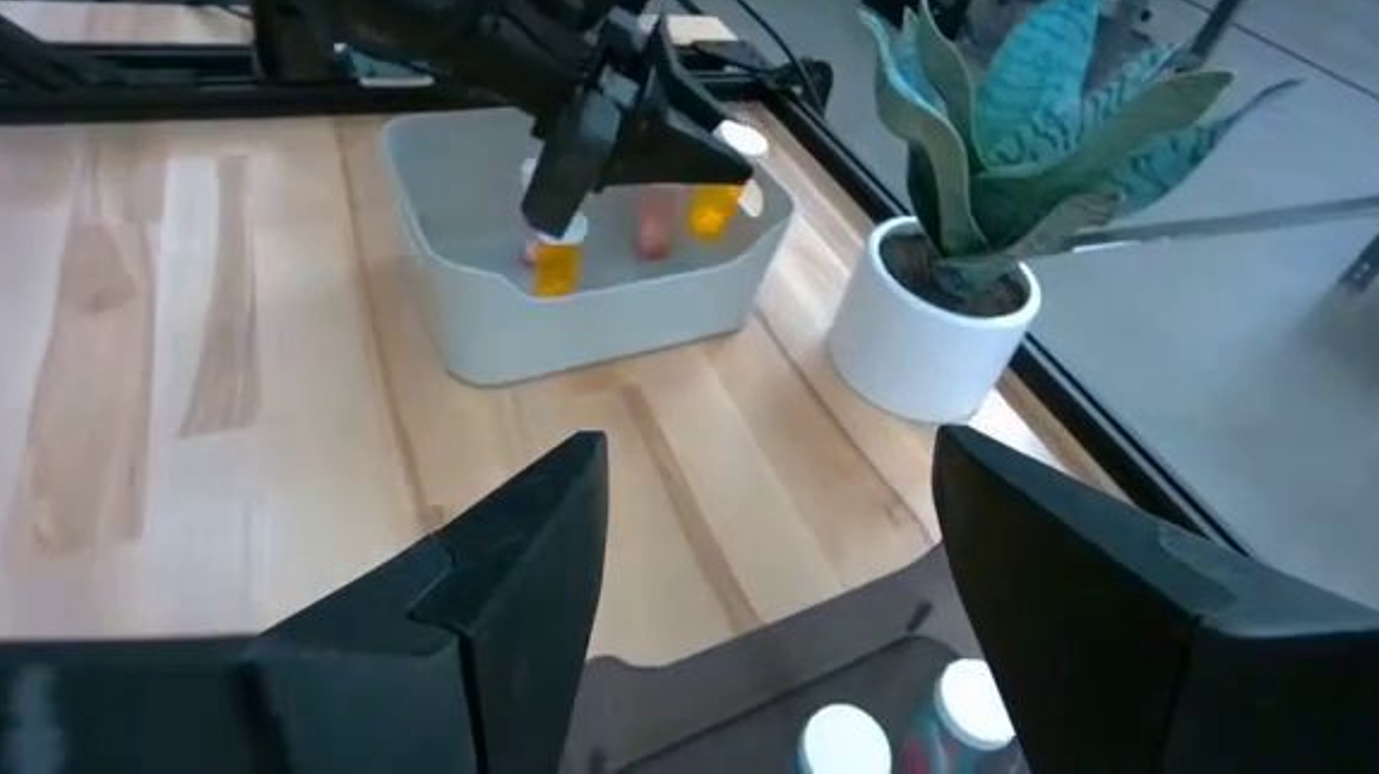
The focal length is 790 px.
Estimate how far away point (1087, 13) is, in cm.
38.2
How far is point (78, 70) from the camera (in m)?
0.48
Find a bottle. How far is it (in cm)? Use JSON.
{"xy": [962, 734], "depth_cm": 23.9}
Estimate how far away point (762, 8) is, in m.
3.42
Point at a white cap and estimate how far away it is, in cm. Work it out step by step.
Pixel: (844, 734)
Edges: (801, 739), (885, 739)
Size in the image = 885 − 801 = 84 px
Physical size ≈ 2.5 cm
Distance from the camera = focal length × physical size ÷ size in the image = 790 × 2.5 ÷ 84 = 23.5 cm
